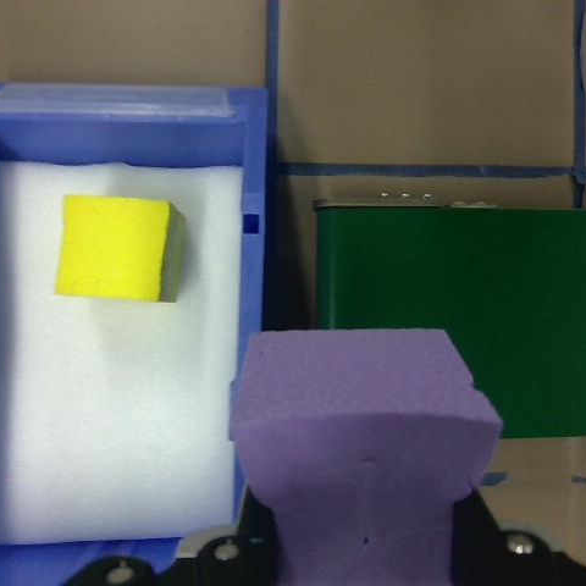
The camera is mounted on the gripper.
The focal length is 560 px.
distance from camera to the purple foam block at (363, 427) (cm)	12.5
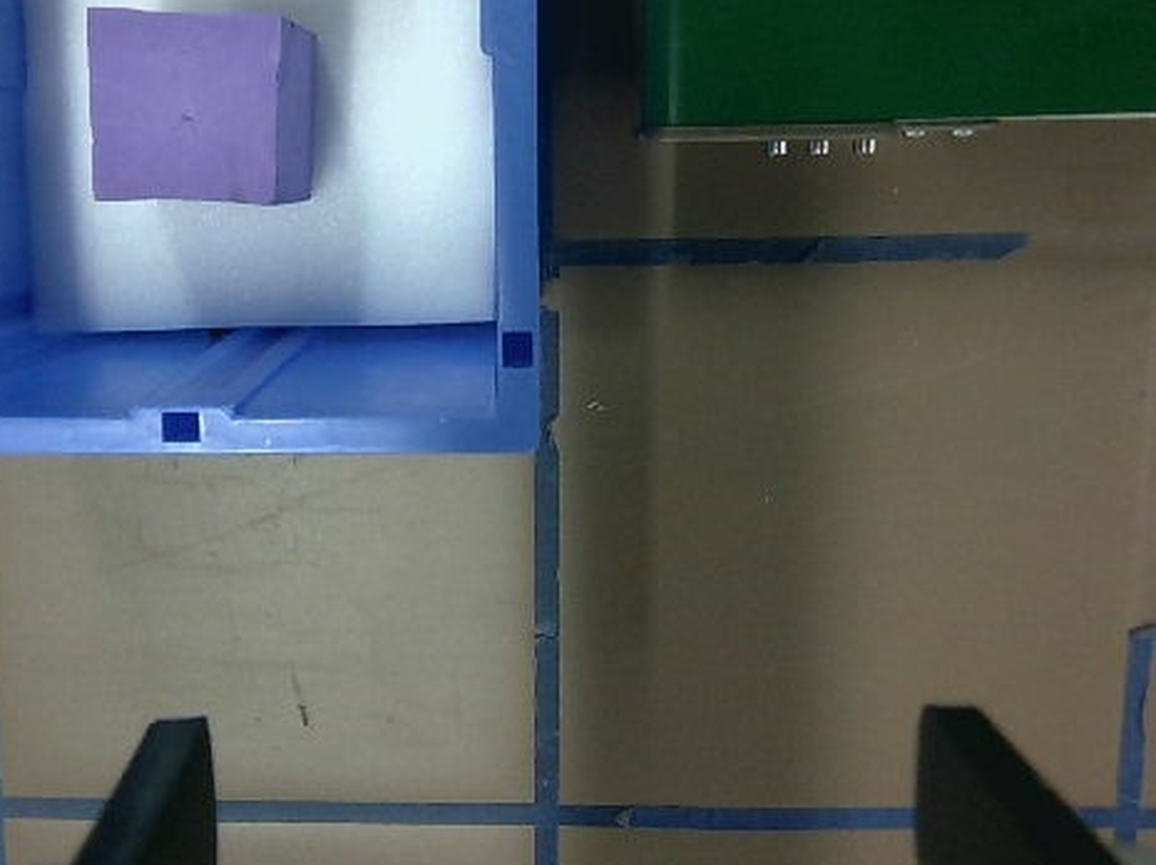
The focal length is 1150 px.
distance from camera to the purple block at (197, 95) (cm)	35.0
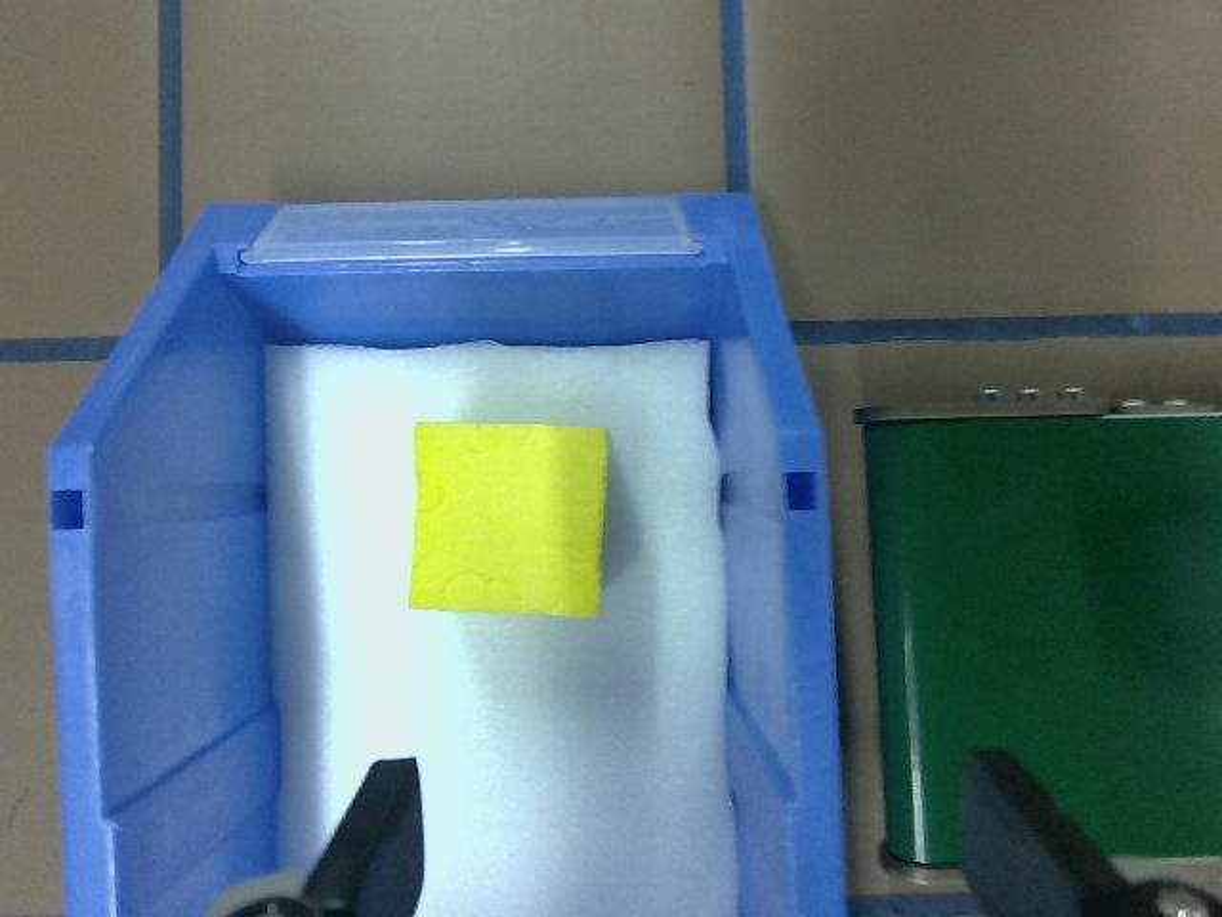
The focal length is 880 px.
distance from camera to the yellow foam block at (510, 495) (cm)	27.2
